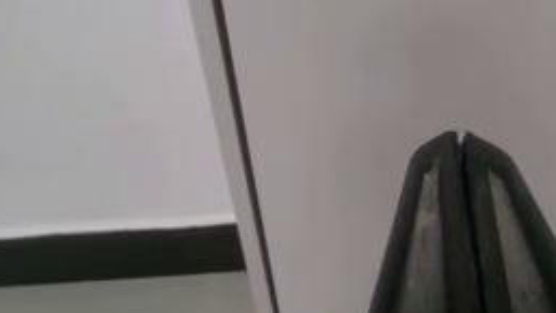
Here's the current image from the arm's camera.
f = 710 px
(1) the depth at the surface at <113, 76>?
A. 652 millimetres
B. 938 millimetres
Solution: A
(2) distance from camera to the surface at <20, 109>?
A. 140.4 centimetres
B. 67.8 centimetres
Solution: B
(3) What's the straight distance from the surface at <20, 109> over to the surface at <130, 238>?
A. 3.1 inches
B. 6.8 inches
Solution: B
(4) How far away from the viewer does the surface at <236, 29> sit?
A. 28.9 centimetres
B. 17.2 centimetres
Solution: A
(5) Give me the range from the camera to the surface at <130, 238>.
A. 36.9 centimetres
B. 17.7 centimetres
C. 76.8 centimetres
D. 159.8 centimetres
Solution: C
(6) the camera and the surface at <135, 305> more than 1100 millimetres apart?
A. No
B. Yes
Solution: A
